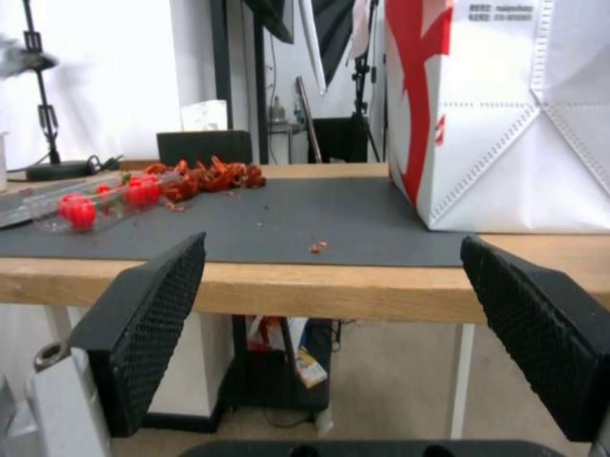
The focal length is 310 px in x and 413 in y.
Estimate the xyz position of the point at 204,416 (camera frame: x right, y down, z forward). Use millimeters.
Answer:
(-386, 526, 1147)

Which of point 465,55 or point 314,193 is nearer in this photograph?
point 465,55

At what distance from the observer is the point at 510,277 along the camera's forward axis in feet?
0.31

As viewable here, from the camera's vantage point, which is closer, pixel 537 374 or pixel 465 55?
pixel 537 374

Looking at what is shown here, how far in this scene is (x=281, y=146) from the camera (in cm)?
196.3

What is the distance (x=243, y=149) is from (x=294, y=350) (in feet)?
2.42

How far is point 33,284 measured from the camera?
281 mm

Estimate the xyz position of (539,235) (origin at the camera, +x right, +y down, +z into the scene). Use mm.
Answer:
(235, 5, 310)

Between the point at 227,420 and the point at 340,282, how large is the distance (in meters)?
1.14

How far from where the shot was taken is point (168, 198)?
19.51 inches

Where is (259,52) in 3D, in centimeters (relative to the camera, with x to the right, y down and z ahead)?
(-21.9, -60.6, 140.1)

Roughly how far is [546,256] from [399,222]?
0.14 metres

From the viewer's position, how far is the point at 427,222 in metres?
0.33

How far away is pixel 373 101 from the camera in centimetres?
259.7

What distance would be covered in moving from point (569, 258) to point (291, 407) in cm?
104.9

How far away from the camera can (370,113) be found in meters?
2.62

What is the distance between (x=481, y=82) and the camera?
0.967 feet

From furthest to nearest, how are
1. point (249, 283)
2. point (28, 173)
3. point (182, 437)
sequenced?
point (182, 437), point (28, 173), point (249, 283)

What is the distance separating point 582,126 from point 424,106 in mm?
142

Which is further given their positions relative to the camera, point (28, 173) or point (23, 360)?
point (23, 360)

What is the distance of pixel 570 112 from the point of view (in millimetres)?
289

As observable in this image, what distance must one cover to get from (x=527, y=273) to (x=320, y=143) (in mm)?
2758

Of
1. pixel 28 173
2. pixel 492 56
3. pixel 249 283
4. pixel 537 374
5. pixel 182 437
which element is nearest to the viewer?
pixel 537 374
